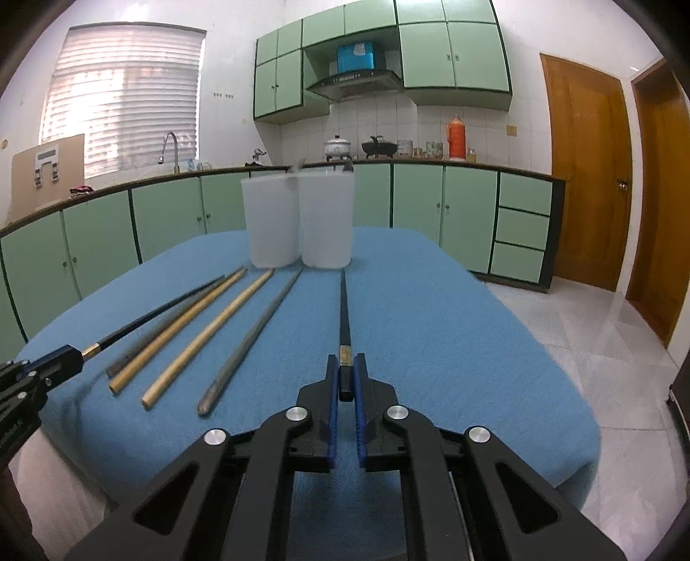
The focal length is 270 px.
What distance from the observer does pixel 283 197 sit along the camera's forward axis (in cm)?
31.9

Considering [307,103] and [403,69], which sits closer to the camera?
[403,69]

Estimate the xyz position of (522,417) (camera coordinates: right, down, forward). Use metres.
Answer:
(0.101, 0.069, 0.113)

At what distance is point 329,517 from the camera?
7.8 centimetres

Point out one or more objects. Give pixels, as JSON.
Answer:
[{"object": "tiled floor", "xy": [582, 324]}]

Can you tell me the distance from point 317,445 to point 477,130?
7.957 feet

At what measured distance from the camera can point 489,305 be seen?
0.237 meters

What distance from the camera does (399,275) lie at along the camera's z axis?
315 millimetres

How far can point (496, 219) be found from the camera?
1.470m

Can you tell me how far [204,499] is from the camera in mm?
38

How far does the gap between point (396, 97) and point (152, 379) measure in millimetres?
2616

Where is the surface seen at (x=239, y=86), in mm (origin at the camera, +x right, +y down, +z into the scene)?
(-1049, -2077, 1886)

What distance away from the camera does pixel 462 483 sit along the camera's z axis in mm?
52

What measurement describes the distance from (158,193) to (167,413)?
1582 millimetres

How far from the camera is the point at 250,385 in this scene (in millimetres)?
149

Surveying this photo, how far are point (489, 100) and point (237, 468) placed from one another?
2277 millimetres

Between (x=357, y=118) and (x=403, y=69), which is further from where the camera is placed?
(x=357, y=118)

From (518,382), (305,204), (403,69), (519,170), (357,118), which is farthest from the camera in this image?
(357,118)
